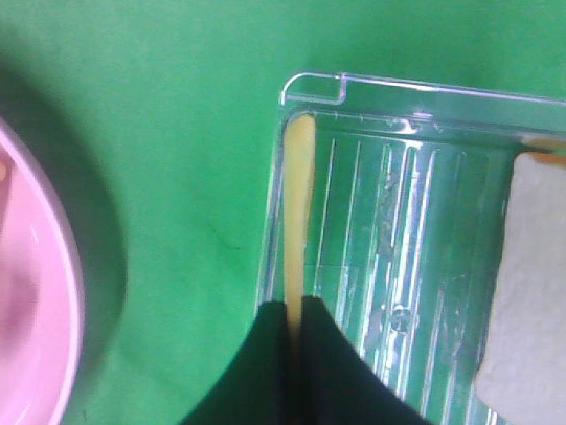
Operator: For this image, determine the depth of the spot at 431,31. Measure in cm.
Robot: 21.8 cm.
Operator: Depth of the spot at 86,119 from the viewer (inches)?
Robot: 8.3 in.
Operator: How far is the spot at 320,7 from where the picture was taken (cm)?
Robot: 21.2 cm.
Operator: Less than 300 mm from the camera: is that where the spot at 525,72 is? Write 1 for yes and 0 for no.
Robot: 1
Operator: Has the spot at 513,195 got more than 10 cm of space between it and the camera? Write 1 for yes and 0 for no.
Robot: 1
